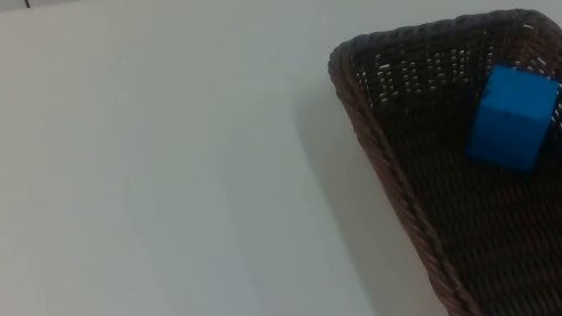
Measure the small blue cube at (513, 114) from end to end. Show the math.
Actual size: about 6.9 cm
Edge pixels: (500, 164), (526, 72)
Size in pixels = sqrt((526 - 500)^2 + (164 - 72)^2) = 96 px
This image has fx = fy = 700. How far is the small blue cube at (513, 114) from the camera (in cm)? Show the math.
Depth = focal length * actual size / size in pixels = 700 * 6.9 / 96 = 50.3 cm
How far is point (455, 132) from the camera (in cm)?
55.6
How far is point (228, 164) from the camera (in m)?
0.55
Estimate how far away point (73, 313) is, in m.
0.46
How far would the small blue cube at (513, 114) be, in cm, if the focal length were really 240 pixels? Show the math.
Depth = focal length * actual size / size in pixels = 240 * 6.9 / 96 = 17.2 cm
